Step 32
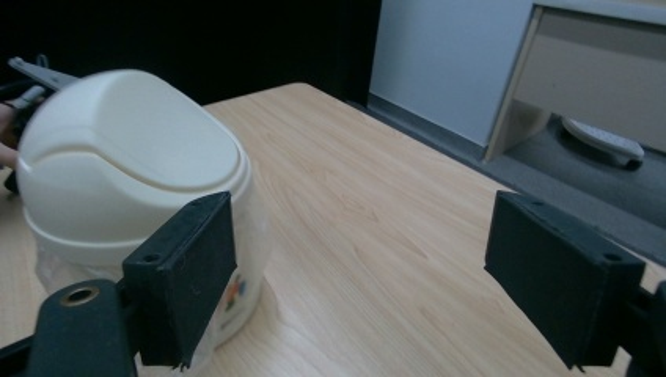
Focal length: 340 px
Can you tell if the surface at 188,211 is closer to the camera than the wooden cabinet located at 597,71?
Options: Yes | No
Yes
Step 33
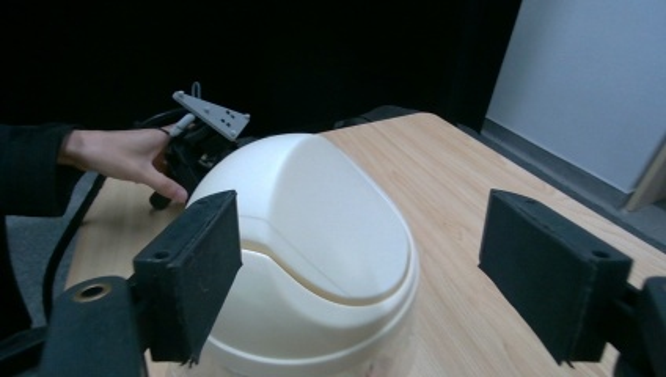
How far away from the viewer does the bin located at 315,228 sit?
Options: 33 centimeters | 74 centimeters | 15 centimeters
15 centimeters
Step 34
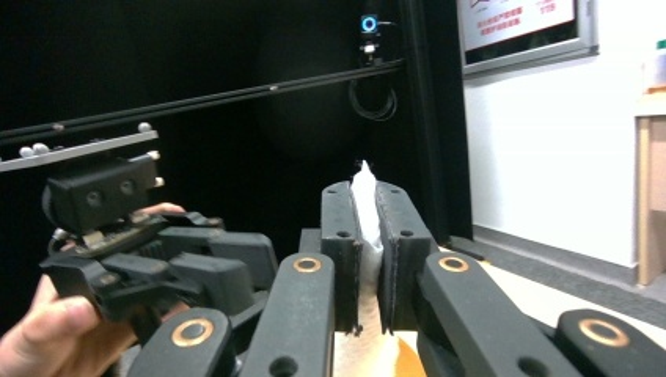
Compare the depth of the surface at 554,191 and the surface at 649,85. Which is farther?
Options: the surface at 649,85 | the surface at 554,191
the surface at 554,191
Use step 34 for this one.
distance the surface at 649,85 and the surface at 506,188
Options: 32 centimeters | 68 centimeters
68 centimeters
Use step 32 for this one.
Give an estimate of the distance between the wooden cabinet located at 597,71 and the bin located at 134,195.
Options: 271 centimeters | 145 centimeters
145 centimeters
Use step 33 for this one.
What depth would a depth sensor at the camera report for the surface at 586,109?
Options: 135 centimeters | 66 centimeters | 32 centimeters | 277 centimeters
135 centimeters
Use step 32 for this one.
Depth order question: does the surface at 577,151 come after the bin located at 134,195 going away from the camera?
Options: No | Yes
Yes
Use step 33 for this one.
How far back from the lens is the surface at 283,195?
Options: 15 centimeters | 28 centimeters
15 centimeters
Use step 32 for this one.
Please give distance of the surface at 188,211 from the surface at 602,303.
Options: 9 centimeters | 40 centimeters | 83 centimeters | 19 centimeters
9 centimeters
